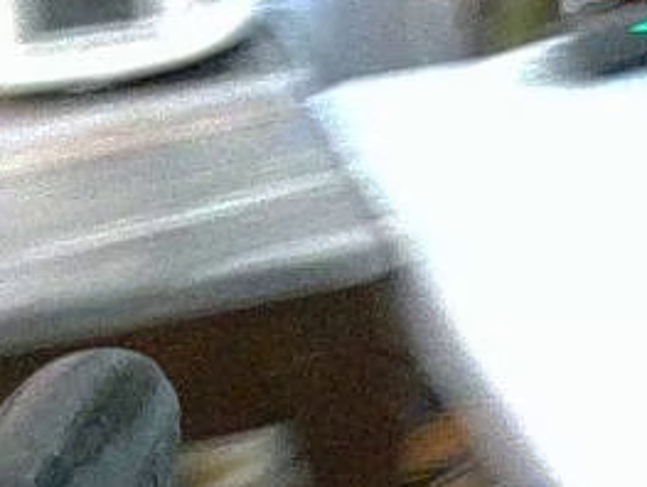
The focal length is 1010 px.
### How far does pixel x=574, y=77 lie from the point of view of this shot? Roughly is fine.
62 cm.

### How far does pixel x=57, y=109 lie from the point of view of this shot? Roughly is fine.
75 cm.

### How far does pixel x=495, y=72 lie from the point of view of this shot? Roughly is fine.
66 cm.

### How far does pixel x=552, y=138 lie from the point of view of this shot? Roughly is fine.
50 cm.

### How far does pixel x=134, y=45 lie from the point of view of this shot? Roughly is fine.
75 cm.

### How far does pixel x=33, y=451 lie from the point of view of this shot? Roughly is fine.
8 cm.

